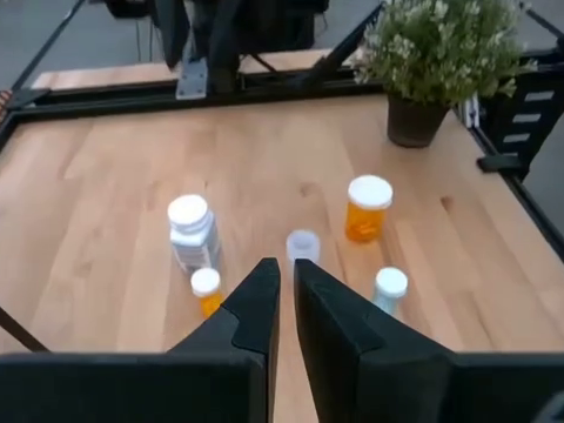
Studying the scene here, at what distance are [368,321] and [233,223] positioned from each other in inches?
15.71

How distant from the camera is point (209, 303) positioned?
1.144 feet

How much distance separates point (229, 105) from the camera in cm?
64.4

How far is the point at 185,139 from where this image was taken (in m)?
0.581

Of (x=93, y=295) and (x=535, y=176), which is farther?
(x=535, y=176)

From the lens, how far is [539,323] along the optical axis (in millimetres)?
374

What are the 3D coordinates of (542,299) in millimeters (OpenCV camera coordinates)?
(255, 86, 393)

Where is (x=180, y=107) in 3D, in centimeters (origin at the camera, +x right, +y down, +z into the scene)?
(-17.3, -17.6, 63.5)

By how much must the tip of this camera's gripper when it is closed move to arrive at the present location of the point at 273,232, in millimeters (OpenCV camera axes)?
(-12, 4, 343)

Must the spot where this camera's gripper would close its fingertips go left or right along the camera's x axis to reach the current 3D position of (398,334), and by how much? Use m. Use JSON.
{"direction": "right", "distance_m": 0.019}

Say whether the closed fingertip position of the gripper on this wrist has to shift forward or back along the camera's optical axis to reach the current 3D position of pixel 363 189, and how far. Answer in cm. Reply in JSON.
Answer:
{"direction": "forward", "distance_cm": 29.7}

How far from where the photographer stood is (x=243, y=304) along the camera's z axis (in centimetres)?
7.6

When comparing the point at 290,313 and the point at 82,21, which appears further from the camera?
the point at 82,21

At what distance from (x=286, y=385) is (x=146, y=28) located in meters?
3.333

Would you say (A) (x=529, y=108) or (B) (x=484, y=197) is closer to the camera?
(B) (x=484, y=197)

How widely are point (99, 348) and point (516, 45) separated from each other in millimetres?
539

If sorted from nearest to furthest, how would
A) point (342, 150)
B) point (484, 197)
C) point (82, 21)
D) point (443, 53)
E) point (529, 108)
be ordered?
point (443, 53)
point (484, 197)
point (342, 150)
point (529, 108)
point (82, 21)

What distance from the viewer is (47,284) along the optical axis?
0.401m

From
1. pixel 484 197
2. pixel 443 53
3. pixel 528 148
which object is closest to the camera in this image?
pixel 443 53

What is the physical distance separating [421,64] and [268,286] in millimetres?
430

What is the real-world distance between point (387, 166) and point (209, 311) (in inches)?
12.41

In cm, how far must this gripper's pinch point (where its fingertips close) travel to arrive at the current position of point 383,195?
31.0

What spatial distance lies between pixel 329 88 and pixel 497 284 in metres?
0.395

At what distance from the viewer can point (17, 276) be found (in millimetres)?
408

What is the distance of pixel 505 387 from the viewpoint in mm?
37

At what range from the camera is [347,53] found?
59.8cm

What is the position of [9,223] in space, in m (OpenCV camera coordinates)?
(-0.353, 0.016, 0.463)
